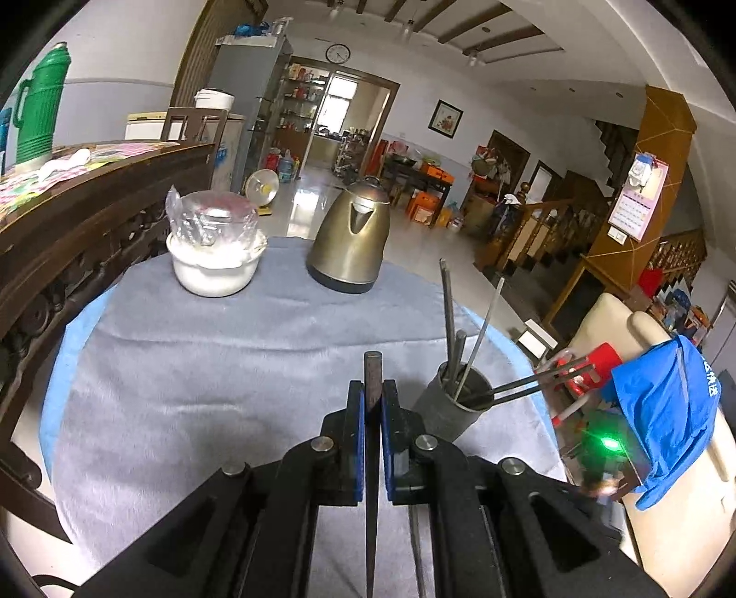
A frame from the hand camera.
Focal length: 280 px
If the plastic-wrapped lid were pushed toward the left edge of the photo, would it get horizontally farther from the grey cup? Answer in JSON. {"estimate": "yes"}
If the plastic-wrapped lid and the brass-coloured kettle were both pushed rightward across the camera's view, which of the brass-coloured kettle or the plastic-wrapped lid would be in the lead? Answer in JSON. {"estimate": "the brass-coloured kettle"}
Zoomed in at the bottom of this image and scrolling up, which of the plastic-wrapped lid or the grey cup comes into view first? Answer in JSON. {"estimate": "the grey cup"}
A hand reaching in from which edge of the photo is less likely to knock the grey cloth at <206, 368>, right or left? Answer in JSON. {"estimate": "right"}
